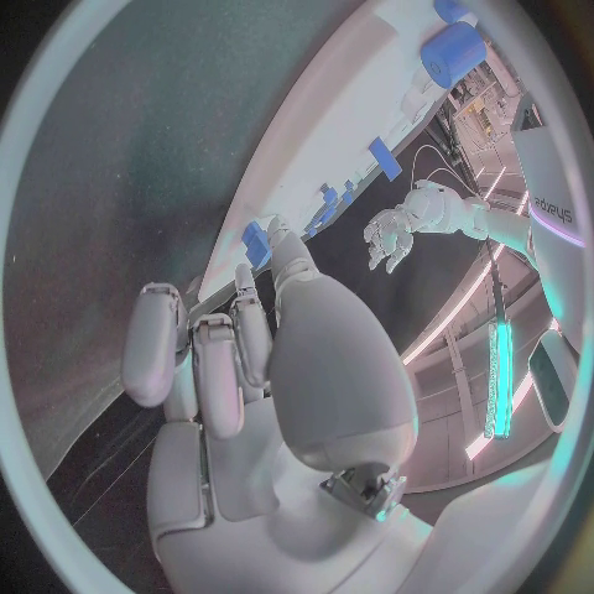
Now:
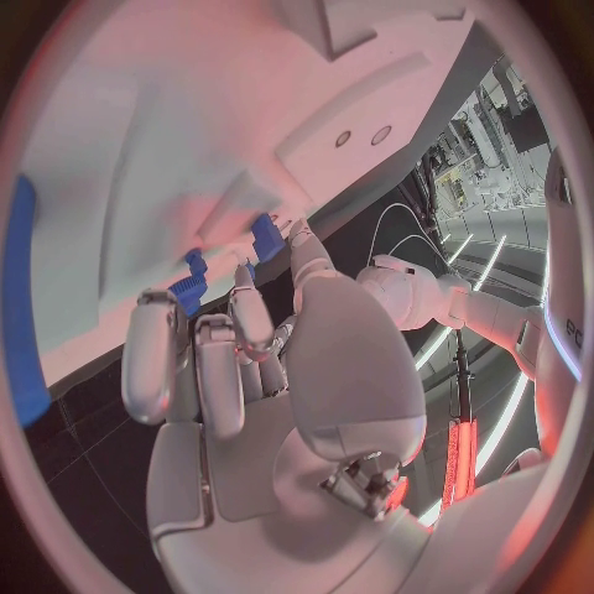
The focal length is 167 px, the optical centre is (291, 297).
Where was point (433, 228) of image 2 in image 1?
[458, 161]
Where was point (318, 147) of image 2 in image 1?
[394, 132]
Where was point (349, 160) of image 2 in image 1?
[401, 131]
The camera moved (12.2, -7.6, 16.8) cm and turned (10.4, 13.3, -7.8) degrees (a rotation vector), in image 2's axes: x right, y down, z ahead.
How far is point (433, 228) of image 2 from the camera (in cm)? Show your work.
Same point in image 1: (458, 161)
Lens distortion: too large to triangulate
Estimated depth ≈ 49.7 cm
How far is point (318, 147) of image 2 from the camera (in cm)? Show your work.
Same point in image 1: (394, 132)
Lens distortion: too large to triangulate
Estimated depth ≈ 8.8 cm
